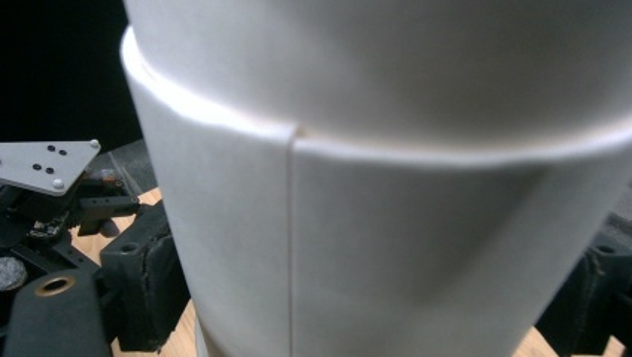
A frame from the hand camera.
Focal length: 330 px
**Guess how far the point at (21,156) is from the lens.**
8.4in.

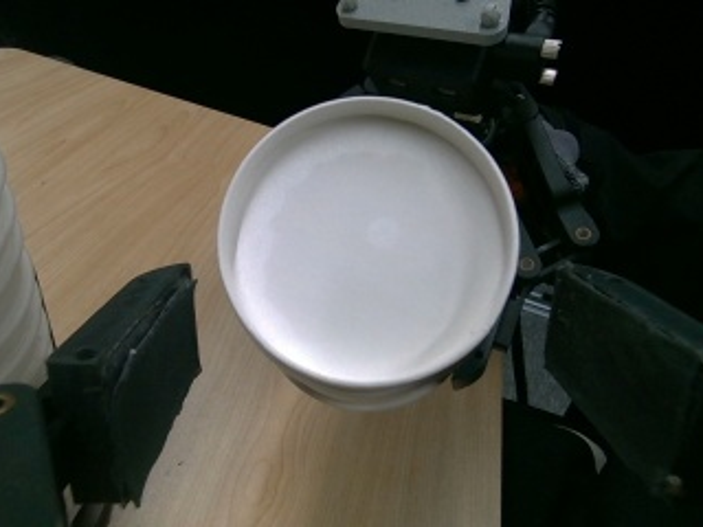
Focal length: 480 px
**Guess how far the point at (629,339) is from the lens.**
3.0in.

